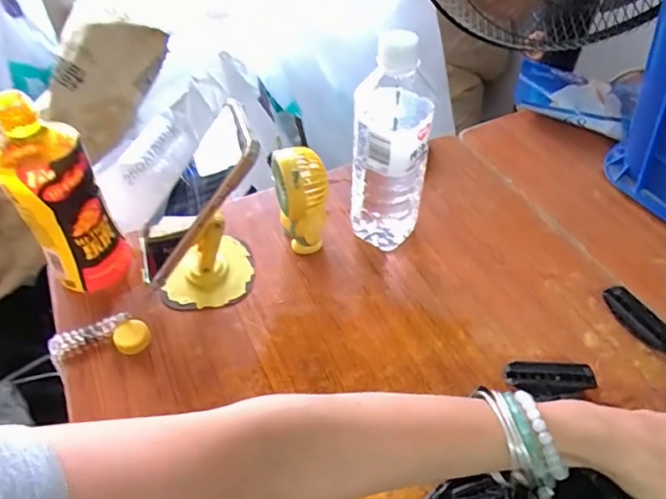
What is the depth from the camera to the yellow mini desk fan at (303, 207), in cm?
50.8
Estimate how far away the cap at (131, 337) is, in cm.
46.0
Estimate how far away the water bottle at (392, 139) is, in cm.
47.7
